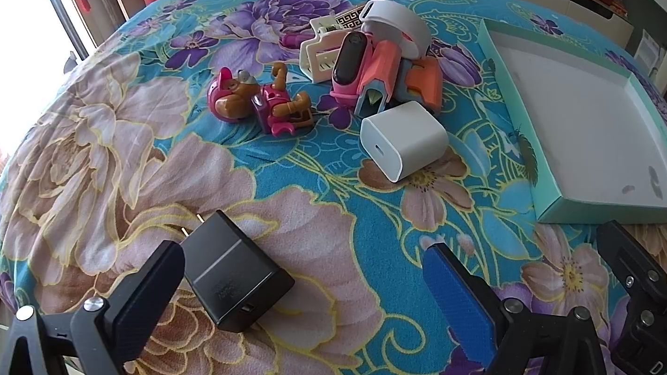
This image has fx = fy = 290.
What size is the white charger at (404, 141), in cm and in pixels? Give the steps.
True span ≈ 4.3 cm
Endpoints: (387, 109), (420, 169)
Span in pixels = √((420 - 387)² + (169 - 109)²) = 68 px
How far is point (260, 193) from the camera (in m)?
0.18
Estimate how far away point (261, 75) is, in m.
0.25
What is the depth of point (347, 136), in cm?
19.7
